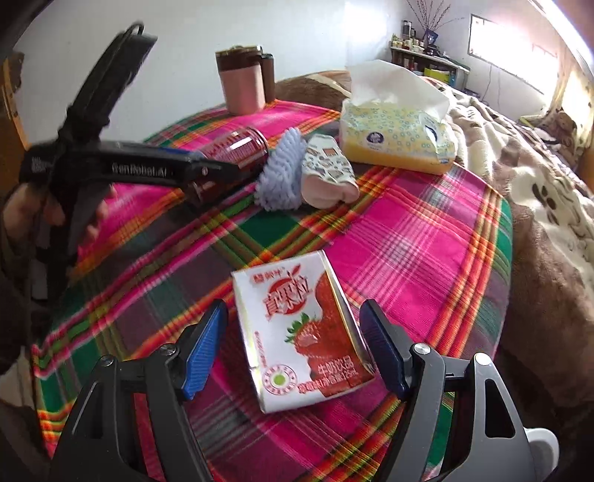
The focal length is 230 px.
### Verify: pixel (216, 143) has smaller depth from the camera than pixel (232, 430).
No.

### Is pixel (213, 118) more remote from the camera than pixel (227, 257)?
Yes.

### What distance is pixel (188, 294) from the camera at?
14.9 centimeters.

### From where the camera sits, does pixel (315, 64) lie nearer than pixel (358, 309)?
No.

